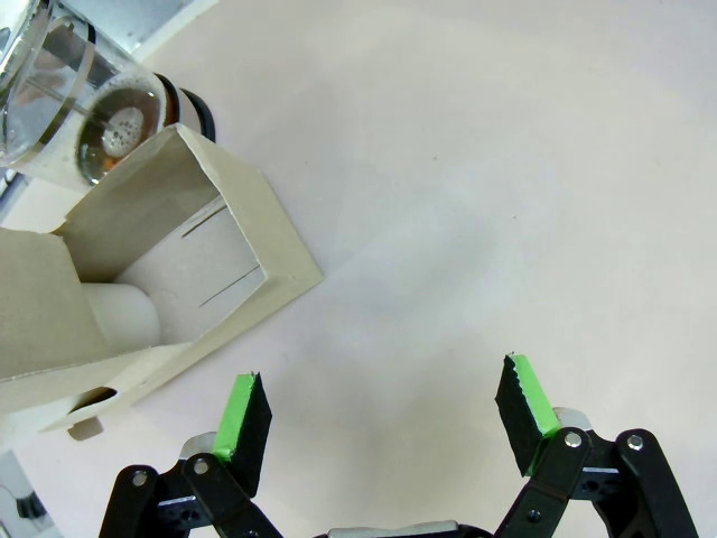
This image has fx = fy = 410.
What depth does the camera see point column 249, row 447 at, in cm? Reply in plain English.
In this image, the depth of point column 249, row 447 is roughly 11 centimeters.
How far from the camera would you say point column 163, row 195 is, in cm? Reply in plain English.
Point column 163, row 195 appears at a camera distance of 21 centimeters.
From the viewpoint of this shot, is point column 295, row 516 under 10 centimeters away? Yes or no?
no
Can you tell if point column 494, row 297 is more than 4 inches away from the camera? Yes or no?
yes
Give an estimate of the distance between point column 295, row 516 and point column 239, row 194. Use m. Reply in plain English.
Point column 295, row 516 and point column 239, row 194 sit about 0.20 meters from each other.
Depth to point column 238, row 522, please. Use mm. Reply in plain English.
Along the camera's viewing axis, point column 238, row 522 is 73 millimeters out.
